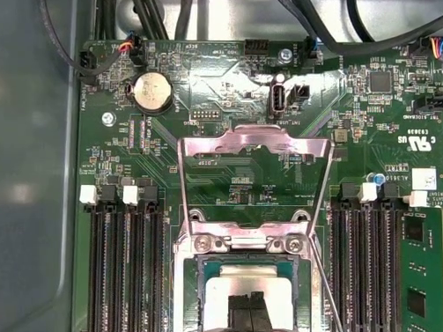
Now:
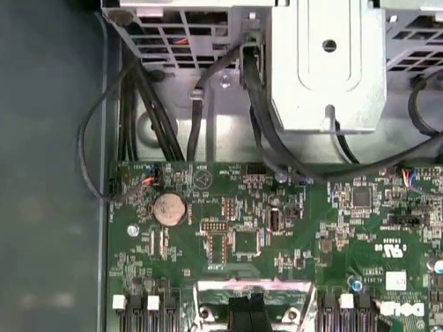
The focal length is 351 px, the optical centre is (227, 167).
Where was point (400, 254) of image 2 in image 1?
[428, 148]
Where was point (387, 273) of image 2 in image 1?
[414, 170]
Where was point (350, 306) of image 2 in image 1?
[373, 197]
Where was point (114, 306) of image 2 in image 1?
[83, 198]
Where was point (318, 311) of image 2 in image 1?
[332, 213]
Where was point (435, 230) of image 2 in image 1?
out of view
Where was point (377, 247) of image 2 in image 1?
[400, 140]
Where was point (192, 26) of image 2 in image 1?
out of view
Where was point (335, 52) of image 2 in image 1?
out of view
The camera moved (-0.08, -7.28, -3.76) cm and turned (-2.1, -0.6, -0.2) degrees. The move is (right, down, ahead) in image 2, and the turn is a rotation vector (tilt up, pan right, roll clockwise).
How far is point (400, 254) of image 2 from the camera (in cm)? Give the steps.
Same point in image 1: (428, 148)
Lens distortion: small
Corrected for the turn = (428, 148) rotated by (2.1, 0.6, 0.2) degrees = (434, 136)
Parallax in y = 136 − 254 = -118 px
Pixels from centre = 136 − 167 = -31 px
Depth = (focal length × move down − pixels from centre × move ahead) ÷ parallax = (351 × (-7.28) − (-31) × (-3.76)) ÷ (-118) = (-2555.28 − 116.56) ÷ (-118) = -2671.84 ÷ (-118) = 22.6 cm
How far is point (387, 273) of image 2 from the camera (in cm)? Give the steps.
Same point in image 1: (414, 170)
Lens distortion: small
Corrected for the turn = (414, 170) rotated by (2.1, 0.6, 0.2) degrees = (419, 158)
Parallax in y = 158 − 273 = -115 px
Pixels from centre = 158 − 167 = -9 px
Depth = (focal length × move down − pixels from centre × move ahead) ÷ parallax = (351 × (-7.28) − (-9) × (-3.76)) ÷ (-115) = (-2555.28 − 33.84) ÷ (-115) = -2589.12 ÷ (-115) = 22.5 cm
